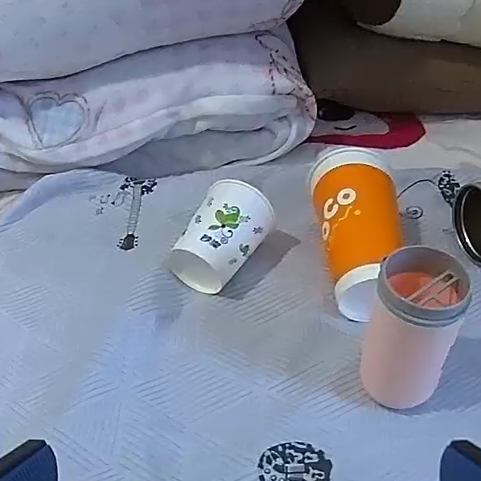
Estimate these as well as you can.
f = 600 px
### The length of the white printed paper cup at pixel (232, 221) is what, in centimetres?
10.0cm

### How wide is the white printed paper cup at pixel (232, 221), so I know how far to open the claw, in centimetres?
5.8cm

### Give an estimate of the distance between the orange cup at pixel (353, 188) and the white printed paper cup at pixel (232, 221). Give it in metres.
0.106m

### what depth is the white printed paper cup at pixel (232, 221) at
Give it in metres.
0.493m

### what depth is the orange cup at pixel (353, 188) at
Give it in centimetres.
49.4cm

